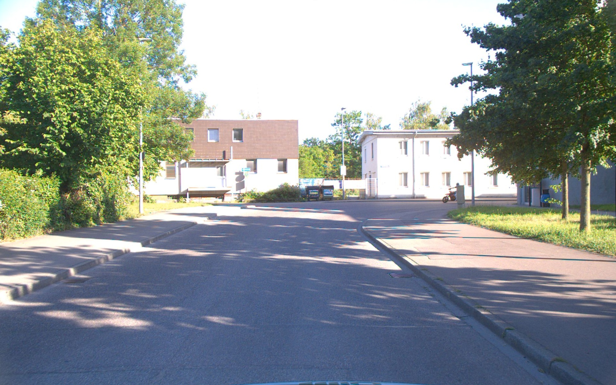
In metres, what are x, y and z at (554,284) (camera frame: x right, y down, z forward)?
(3.49, 1.31, 7.49)

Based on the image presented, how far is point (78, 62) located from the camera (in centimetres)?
1799

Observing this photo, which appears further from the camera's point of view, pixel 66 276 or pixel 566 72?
pixel 566 72

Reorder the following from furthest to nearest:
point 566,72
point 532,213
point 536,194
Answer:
1. point 536,194
2. point 532,213
3. point 566,72

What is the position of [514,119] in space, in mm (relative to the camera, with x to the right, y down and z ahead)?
(4949, -1642, 12743)

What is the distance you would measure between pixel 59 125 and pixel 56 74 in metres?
1.88

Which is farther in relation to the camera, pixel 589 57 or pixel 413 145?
pixel 413 145

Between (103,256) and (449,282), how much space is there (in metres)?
7.55

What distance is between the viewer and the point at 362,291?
7.80m

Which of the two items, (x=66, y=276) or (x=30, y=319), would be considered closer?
(x=30, y=319)

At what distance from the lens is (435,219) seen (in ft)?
67.3

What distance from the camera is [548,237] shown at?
42.6 feet

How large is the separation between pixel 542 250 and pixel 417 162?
138 feet

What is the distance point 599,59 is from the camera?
11.2 metres

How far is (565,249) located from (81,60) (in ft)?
53.2

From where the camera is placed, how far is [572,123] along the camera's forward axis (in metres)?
12.3

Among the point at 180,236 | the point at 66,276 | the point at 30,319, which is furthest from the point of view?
the point at 180,236

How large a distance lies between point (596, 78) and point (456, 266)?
5840mm

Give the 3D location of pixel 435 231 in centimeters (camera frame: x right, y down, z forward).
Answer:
(372, 122, 1570)

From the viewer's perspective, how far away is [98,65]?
18.2 m

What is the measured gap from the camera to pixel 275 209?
31665 mm

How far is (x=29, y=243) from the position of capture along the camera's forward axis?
45.1 ft

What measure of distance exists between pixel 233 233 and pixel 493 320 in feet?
40.4
